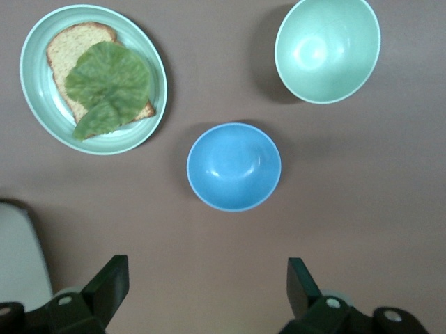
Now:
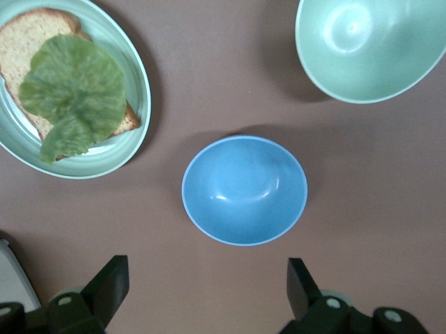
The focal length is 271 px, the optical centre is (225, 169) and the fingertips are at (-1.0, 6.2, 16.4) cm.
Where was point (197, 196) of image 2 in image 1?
[198, 171]
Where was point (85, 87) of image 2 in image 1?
[117, 81]
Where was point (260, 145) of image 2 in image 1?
[247, 131]
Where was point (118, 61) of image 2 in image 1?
[145, 64]
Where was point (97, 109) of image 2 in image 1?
[125, 99]
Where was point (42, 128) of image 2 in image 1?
[77, 111]
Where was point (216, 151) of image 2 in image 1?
[214, 134]
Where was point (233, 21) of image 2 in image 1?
[231, 41]
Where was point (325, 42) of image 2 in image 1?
[295, 61]
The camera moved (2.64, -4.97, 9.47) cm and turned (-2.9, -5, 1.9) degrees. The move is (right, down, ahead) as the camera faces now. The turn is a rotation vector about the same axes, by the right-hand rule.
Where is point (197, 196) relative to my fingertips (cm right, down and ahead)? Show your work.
Same point in image 1: (198, 171)
Lens distortion: small
Corrected for the turn = (198, 171) rotated by (2.9, 5, -1.9) degrees = (222, 158)
Shift in y = 158 − 196 = -38 px
Pixels from centre = 158 − 169 = -11 px
Depth = (focal length × move down − pixels from centre × move ahead) / shift = (271 × (-4.97) − (-11) × 9.47) / (-38) = (-1346.87 − (-104.17)) / (-38) = -1242.7 / (-38) = 32.7 cm
Right of the camera = (x − centre x) × depth / focal length = (197 − 225) × 32.7 / 271 = -3.4 cm
Down from the camera = (y − centre y) × depth / focal length = (196 − 169) × 32.7 / 271 = 3.3 cm
Offset = (right, down, depth) − fingertips = (-3.4, 3.3, 32.7) − (-1.0, 6.2, 16.4) = (-2.4, -2.9, 16.3) cm
Between the fingers? no
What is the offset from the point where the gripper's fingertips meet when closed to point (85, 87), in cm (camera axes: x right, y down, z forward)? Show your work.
Same point in image 1: (117, 81)
Lens distortion: small
Corrected for the turn = (117, 81) rotated by (2.9, 5, -1.9) degrees = (139, 72)
Shift in x = 139 − 85 = 54 px
Pixels from centre = 139 − 225 = -86 px
Depth = (focal length × move right − pixels from centre × move ahead) / shift = (271 × 2.64 − (-86) × 9.47) / 54 = (715.44 − (-814.42)) / 54 = 1529.86 / 54 = 28.3 cm
Right of the camera ≈ -14.8 cm
Down from the camera ≈ -8.7 cm
Offset = (right, down, depth) − fingertips = (-14.8, -8.7, 28.3) − (-1.0, 6.2, 16.4) = (-13.8, -14.9, 11.9) cm
Between the fingers? no
